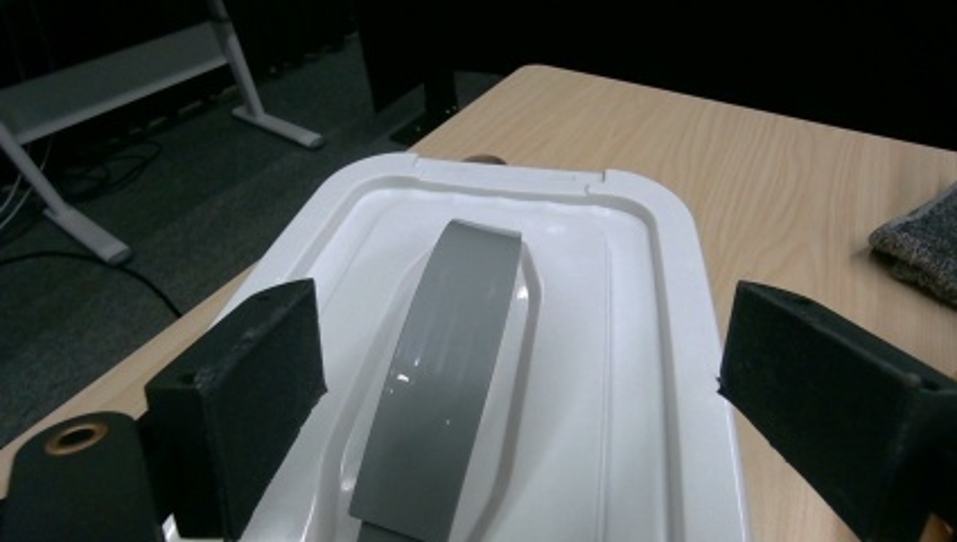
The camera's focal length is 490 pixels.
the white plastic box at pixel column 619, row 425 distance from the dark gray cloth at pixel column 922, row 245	327 mm
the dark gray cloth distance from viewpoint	330 mm
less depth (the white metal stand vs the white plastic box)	the white plastic box
